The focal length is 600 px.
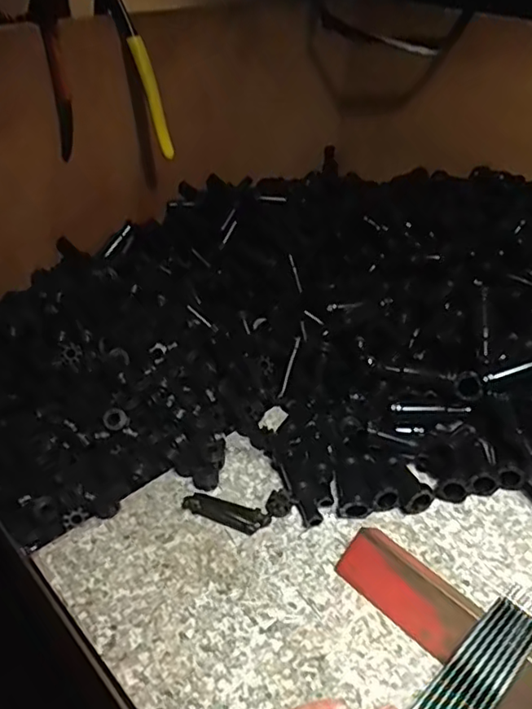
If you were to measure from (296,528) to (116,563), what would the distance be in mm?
132

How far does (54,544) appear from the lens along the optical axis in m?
0.41

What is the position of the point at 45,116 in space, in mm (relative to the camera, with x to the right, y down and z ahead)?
(-196, -210, 525)

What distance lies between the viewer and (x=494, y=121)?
0.69 meters

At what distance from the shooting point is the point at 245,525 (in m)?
0.43

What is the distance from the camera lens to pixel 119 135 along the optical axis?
0.58 meters

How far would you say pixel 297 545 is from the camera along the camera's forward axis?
1.395 feet

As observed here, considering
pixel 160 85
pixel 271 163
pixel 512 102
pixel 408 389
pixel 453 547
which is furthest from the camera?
pixel 271 163

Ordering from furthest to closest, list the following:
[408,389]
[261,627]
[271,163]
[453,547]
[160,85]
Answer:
[271,163] > [160,85] > [408,389] > [453,547] > [261,627]

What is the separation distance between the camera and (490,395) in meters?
0.50

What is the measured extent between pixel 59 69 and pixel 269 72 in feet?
0.98

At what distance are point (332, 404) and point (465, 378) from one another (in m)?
0.11

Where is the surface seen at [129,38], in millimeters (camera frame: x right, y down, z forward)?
(-121, -280, 531)

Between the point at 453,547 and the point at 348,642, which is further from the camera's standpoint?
the point at 453,547

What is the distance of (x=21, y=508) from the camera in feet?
1.46

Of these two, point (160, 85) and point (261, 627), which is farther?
point (160, 85)

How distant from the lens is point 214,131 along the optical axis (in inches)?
27.22

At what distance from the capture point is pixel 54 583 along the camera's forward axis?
390 mm

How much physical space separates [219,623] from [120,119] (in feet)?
1.49

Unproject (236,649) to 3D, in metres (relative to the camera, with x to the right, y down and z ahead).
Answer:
(-0.018, 0.182, 0.362)

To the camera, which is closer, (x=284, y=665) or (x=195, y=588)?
(x=284, y=665)

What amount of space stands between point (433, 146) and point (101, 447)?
0.55 m

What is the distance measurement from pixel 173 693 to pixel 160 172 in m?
0.50
